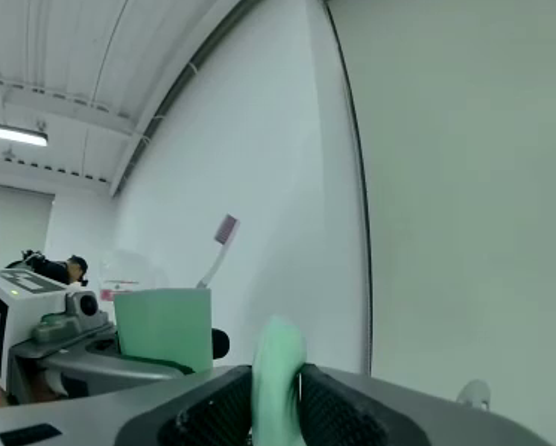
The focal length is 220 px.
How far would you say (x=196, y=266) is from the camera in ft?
2.587

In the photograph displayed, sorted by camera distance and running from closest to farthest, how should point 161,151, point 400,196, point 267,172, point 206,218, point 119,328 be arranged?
point 119,328 < point 400,196 < point 267,172 < point 206,218 < point 161,151

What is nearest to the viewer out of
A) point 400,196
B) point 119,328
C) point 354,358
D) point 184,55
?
point 119,328

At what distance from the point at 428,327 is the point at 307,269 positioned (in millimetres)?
279

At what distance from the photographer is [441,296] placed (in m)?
0.378

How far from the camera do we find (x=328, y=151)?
0.515m

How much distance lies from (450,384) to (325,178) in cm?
49.5

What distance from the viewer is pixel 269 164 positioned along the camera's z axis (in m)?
0.611

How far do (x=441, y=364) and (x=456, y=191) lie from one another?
35.7 centimetres

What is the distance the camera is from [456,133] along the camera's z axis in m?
0.432

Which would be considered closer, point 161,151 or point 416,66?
point 416,66

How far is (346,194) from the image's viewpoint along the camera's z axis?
53.1cm

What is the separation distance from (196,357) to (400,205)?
519mm

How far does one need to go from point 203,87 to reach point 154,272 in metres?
1.135

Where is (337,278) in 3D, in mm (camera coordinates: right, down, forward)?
(121, 110, 436)

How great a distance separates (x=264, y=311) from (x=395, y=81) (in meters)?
0.731

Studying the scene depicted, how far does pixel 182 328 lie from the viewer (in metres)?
0.120

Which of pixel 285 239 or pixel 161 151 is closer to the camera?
pixel 285 239

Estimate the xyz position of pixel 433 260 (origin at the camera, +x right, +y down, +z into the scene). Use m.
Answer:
(0.323, 0.070, 0.411)

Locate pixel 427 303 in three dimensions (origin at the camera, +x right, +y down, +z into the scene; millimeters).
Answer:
(307, 157, 393)

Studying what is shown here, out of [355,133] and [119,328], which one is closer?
[119,328]

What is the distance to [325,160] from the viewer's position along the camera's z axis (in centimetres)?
49.5

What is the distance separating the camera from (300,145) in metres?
0.543
